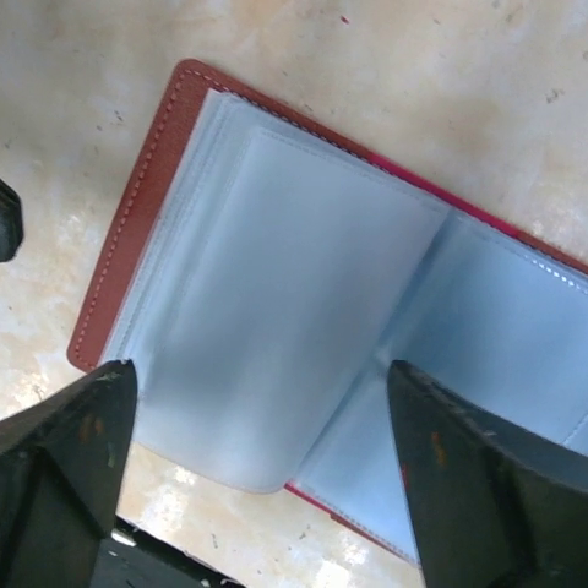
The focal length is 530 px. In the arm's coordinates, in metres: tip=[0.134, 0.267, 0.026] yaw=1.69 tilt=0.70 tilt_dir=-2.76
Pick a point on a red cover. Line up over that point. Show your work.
Red cover: at (197, 79)
Spot straight below the gripper: (260, 367)
Gap right in the image: about -0.020 m
Gap up in the image: about 0.080 m
Image right, in the arm's axes = (cos(yaw), sin(yaw)) = (cos(1.69), sin(1.69)) = (-0.119, 0.993)
Image up, in the arm's axes = (-sin(yaw), cos(yaw)) = (-0.993, -0.119)
Move = gap right * image right + gap up * image up = -0.020 * (-0.119, 0.993) + 0.080 * (-0.993, -0.119) = (-0.077, -0.029) m
Goal = tip + move = (0.134, 0.267) + (-0.077, -0.029) = (0.057, 0.238) m
Distance to move = sqrt((-0.077)^2 + (-0.029)^2) = 0.082 m
Lined up before the move (within 0.02 m)? 0.082 >= 0.02, so no
